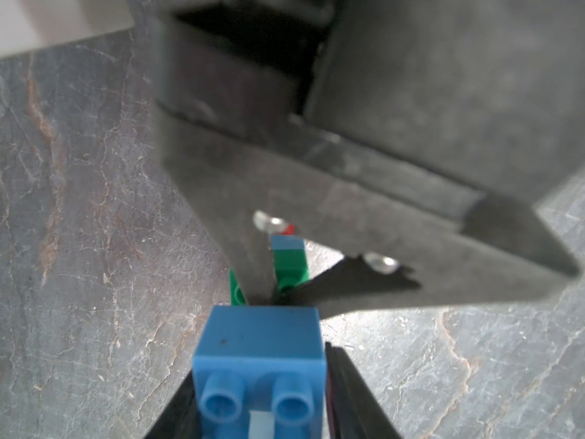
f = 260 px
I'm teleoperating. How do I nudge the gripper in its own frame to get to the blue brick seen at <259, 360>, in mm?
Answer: left 3 millimeters, up 27 millimeters, back 17 millimeters
